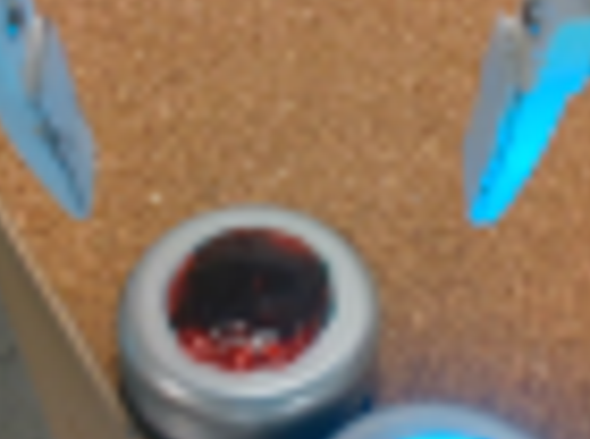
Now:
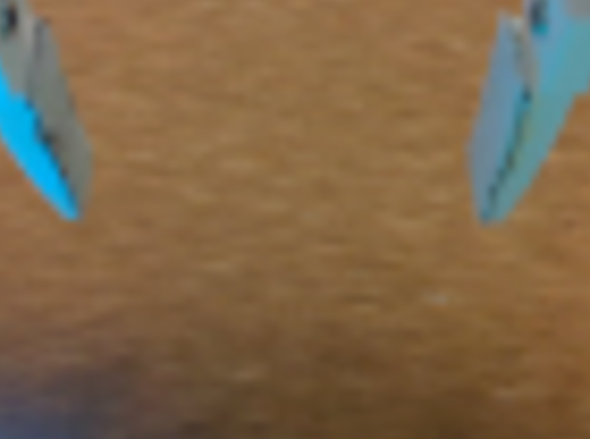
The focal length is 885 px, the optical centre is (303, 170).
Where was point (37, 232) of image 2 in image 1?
[517, 249]
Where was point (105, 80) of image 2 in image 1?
[588, 131]
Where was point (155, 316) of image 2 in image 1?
out of view
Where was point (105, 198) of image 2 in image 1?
[580, 236]
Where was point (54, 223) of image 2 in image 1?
[532, 246]
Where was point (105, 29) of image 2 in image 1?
out of view
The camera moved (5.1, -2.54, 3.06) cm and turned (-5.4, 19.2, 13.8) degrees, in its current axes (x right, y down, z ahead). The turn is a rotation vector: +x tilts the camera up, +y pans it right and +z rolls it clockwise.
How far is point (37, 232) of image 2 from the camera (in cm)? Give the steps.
Same point in image 1: (517, 249)
Lens distortion: small
Without the rotation = (517, 249) rotated by (5.4, -19.2, -13.8) degrees = (221, 148)
Shift in x = 221 - 37 = 184 px
Pixels from centre = 221 - 303 = -82 px
Depth = (focal length * move right - pixels from centre * move ahead) / shift = (885 * 5.1 - (-82) * 3.06) / 184 = (4513.5 - (-250.92)) / 184 = 4764.42 / 184 = 25.9 cm
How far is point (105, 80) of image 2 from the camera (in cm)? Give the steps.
Same point in image 1: (588, 131)
Lens distortion: small
Without the rotation = (588, 131) rotated by (5.4, -19.2, -13.8) degrees = (259, 21)
Shift in x = 259 - 105 = 154 px
Pixels from centre = 259 - 303 = -44 px
Depth = (focal length * move right - pixels from centre * move ahead) / shift = (885 * 5.1 - (-44) * 3.06) / 154 = (4513.5 - (-134.64)) / 154 = 4648.14 / 154 = 30.2 cm
